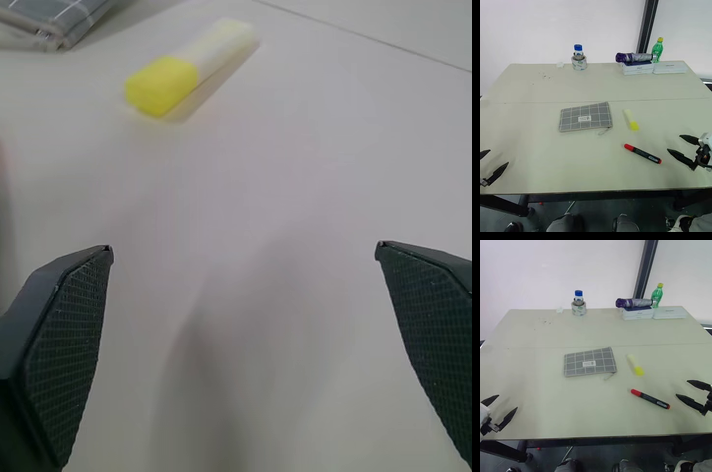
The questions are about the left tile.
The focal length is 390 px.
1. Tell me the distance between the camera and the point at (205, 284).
142 millimetres
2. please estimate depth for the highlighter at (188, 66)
206 millimetres
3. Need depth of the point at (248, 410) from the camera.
117 millimetres
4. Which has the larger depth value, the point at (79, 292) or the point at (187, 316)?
The point at (187, 316)
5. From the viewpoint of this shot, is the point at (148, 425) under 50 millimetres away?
No
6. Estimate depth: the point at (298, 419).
116 millimetres
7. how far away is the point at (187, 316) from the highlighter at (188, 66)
139 millimetres
